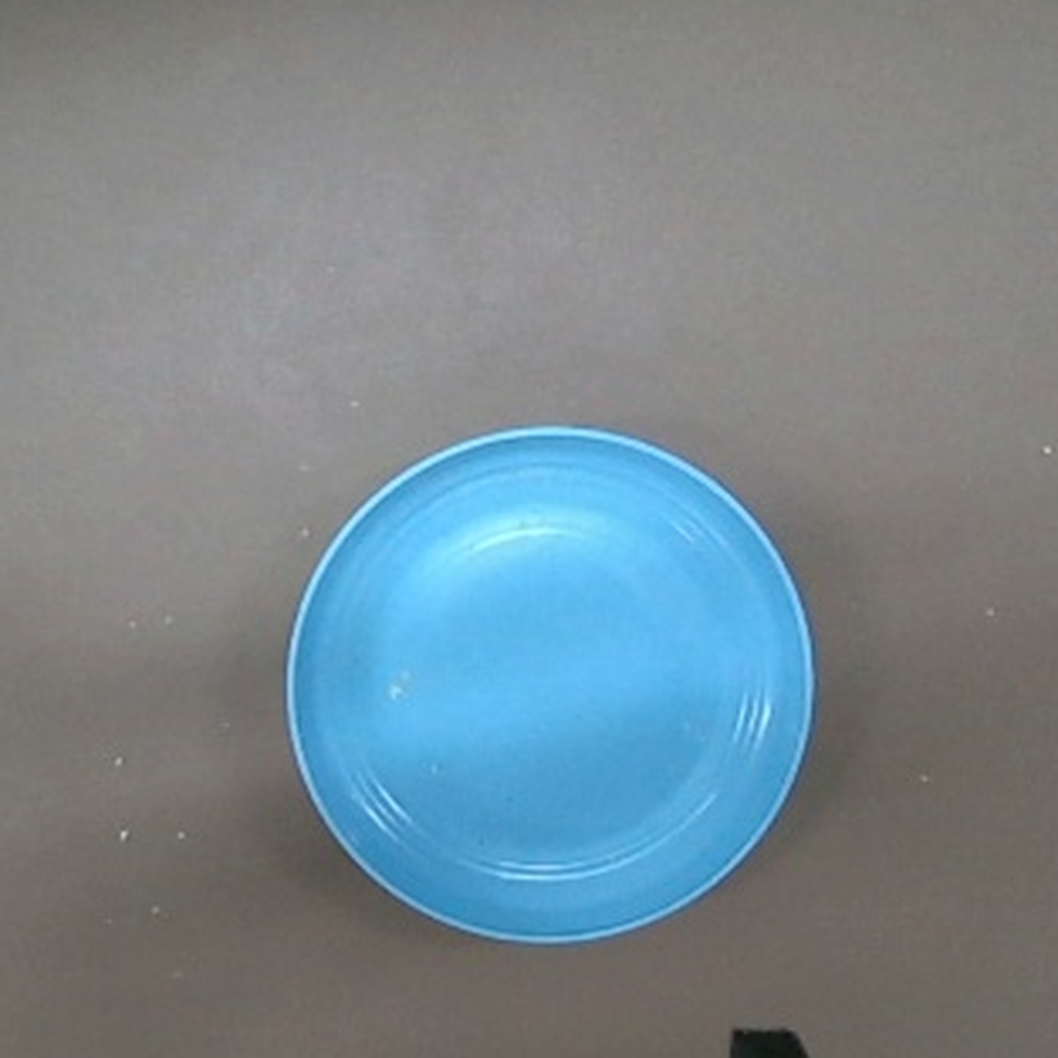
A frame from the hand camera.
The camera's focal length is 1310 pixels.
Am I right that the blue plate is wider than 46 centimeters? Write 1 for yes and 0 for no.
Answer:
0
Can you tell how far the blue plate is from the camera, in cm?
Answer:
Around 51.2 centimeters.
